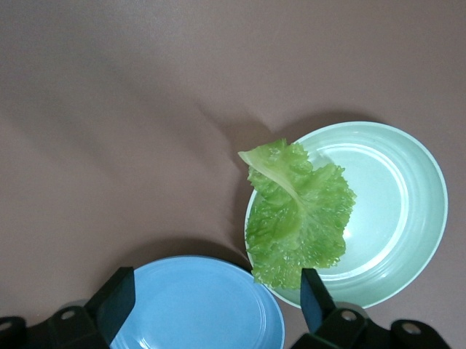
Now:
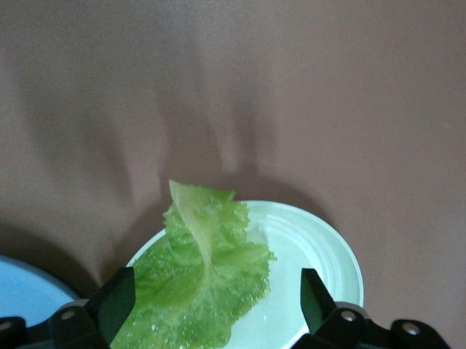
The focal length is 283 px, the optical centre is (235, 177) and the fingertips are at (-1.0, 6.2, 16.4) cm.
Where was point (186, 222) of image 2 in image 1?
[263, 173]
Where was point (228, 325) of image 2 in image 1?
[338, 235]
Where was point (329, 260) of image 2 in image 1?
[391, 148]
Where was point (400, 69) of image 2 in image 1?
out of view
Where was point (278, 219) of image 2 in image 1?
[330, 140]
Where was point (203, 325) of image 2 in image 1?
[320, 243]
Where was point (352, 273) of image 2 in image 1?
[417, 150]
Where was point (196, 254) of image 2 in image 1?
[284, 195]
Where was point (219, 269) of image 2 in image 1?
[306, 196]
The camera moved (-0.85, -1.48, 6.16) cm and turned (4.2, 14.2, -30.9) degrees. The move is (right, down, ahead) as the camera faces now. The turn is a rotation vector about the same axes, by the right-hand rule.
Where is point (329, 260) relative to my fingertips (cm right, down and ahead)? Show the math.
In image 1: (391, 148)
Lens distortion: small
Without the rotation = (391, 148) rotated by (-4.2, -14.2, 30.9) degrees = (301, 229)
Disparity in y = 229 − 260 = -31 px
Pixels from centre = 229 − 177 = 52 px
Depth = (focal length × move down − pixels from centre × move ahead) / disparity = (283 × (-1.48) − 52 × 6.16) / (-31) = (-418.84 − 320.32) / (-31) = -739.16 / (-31) = 23.8 cm
Right of the camera = (x − centre x) × depth / focal length = (329 − 235) × 23.8 / 283 = 7.9 cm
Down from the camera = (y − centre y) × depth / focal length = (260 − 177) × 23.8 / 283 = 7.0 cm
From the fingertips = (right, down, depth) − fingertips = (7.9, 7.0, 23.8) − (-1.0, 6.2, 16.4) = (8.9, 0.8, 7.4) cm
Is that point where the fingertips would close? no
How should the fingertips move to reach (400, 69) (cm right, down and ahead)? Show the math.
In image 1: out of view, so can't triangulate
Depth ≈ 21.6 cm
Right of the camera ≈ 12.8 cm
Down from the camera ≈ -8.4 cm
From the fingertips = (right, down, depth) − fingertips = (12.8, -8.4, 21.6) − (-1.0, 6.2, 16.4) = (13.8, -14.6, 5.2) cm
Is that point where the fingertips would close? no
